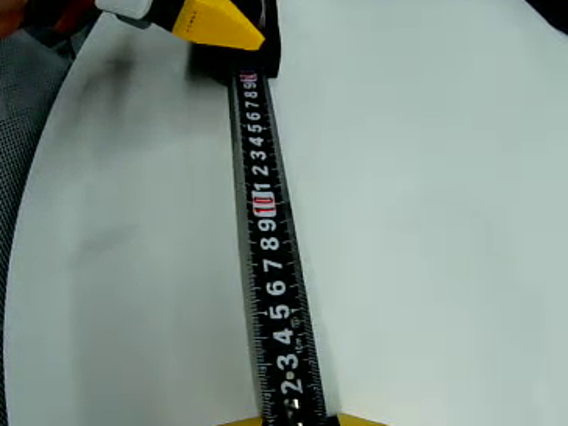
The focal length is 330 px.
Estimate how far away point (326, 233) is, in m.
0.155
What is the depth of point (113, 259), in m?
0.154
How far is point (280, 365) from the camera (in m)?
0.112
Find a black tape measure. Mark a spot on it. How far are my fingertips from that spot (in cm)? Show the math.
Where the fingertips would meet: pixel (309, 405), depth ≈ 12.5 cm
Black tape measure: pixel (281, 325), depth ≈ 11.8 cm
Forward = object depth - fingertip depth = 11.8 - 12.5 = -0.7 cm
Right of the fingertips ≈ -1.0 cm
Down from the fingertips ≈ -3.6 cm
Distance = sqrt(forward^2 + right^2 + down^2) = sqrt((-0.7)^2 + (-1.0)^2 + (-3.6)^2) = 3.8 cm
